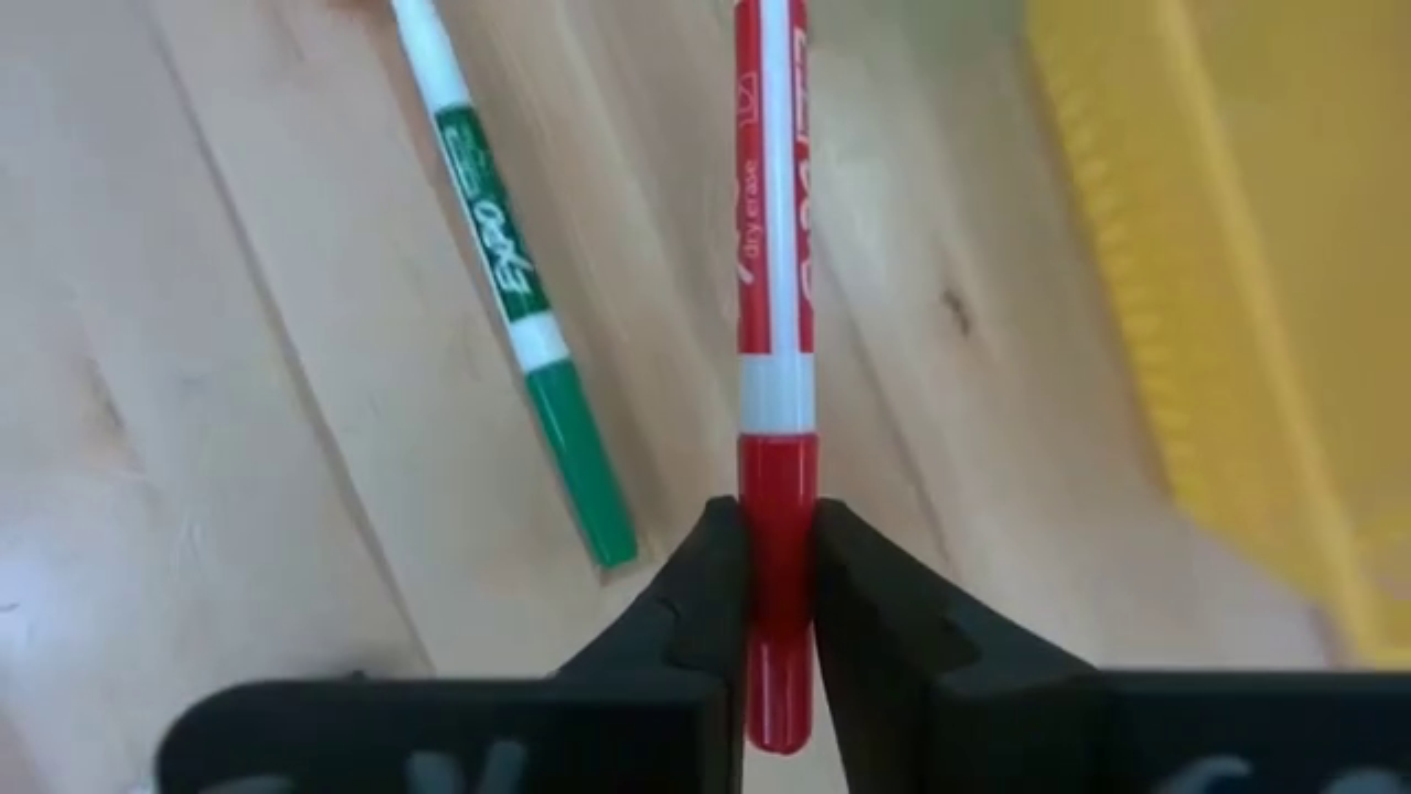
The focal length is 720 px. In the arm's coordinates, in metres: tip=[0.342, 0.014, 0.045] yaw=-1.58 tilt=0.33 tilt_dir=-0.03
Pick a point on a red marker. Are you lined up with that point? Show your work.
Red marker: at (770, 290)
Where the gripper would land: (750, 471)
Error right in the image ≈ -0.002 m
Error up in the image ≈ 0.034 m
Image right, in the arm's axes = (cos(yaw), sin(yaw)) = (cos(-1.58), sin(-1.58)) = (-0.009, -1.000)
Image up, in the arm's axes = (-sin(yaw), cos(yaw)) = (1.000, -0.009)
Move = error right × image right + error up × image up = -0.002 × (-0.009, -1.000) + 0.034 × (1.000, -0.009) = (0.034, 0.002) m
New position = tip + move = (0.342, 0.014) + (0.034, 0.002) = (0.376, 0.016) m
Distance to move = √(0.034² + 0.002²) = 0.034 m
Lined up (within 0.02 m)? 0.034 ≥ 0.02, so no
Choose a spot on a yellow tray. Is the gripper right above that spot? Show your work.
Yellow tray: at (1235, 290)
Where the gripper would land: (750, 471)
Error right in the image ≈ 0.079 m
Error up in the image ≈ 0.037 m
Image right, in the arm's axes = (cos(yaw), sin(yaw)) = (cos(-1.58), sin(-1.58)) = (-0.009, -1.000)
Image up, in the arm's axes = (-sin(yaw), cos(yaw)) = (1.000, -0.009)
Move = error right × image right + error up × image up = 0.079 × (-0.009, -1.000) + 0.037 × (1.000, -0.009) = (0.036, -0.079) m
New position = tip + move = (0.342, 0.014) + (0.036, -0.079) = (0.378, -0.065) m
Distance to move = √(0.036² + (-0.079)²) = 0.087 m
Lined up (within 0.02 m)? 0.087 ≥ 0.02, so no
